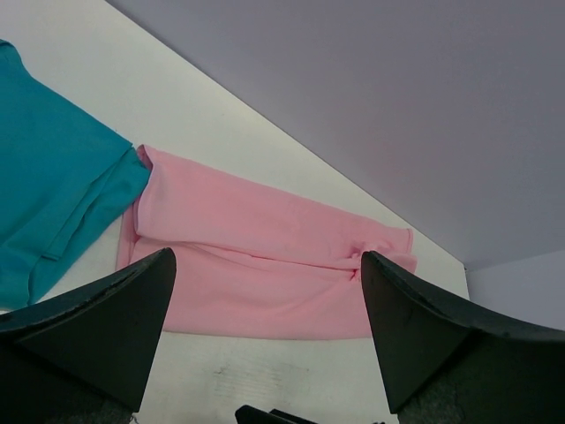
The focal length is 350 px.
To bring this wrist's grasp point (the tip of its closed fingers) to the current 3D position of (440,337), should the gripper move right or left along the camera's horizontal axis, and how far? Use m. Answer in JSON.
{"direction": "right", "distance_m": 0.040}

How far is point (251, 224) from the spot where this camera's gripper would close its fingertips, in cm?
35.0

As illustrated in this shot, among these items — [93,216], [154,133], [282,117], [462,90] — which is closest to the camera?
[93,216]

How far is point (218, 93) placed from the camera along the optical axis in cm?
55.0

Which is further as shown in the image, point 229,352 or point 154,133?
point 154,133

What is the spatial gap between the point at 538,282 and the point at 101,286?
1.03 metres

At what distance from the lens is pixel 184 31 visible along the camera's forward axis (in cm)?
48.0

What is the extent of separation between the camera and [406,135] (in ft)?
1.92

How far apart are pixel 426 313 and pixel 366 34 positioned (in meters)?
0.45

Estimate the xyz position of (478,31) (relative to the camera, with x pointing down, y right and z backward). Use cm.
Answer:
(-22.5, 24.2, -41.8)

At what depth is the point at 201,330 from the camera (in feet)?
1.29

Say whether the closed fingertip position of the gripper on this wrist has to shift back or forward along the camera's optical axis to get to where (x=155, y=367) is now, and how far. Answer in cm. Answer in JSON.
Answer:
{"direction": "forward", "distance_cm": 20.1}

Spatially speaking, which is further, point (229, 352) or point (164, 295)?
point (229, 352)

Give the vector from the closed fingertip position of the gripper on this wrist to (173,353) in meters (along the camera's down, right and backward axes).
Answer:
(0.129, -0.109, -0.218)

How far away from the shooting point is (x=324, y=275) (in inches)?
22.11

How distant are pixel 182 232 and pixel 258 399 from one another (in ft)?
0.72

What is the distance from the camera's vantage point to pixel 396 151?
0.62 m

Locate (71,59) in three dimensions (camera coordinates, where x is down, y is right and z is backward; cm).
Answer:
(-18.3, -24.4, -40.2)

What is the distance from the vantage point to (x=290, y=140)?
2.078 ft

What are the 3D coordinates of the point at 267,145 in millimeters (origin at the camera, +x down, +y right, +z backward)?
(-119, -23, -585)

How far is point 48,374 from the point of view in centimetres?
6.9

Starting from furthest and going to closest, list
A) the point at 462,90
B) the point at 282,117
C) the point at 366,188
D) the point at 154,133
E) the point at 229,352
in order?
the point at 366,188
the point at 282,117
the point at 462,90
the point at 154,133
the point at 229,352

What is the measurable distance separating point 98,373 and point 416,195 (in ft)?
2.38

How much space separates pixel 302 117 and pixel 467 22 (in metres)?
0.27

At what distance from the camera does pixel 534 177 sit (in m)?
0.62

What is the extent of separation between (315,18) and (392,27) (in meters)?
0.10

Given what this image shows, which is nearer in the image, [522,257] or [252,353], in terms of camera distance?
[252,353]
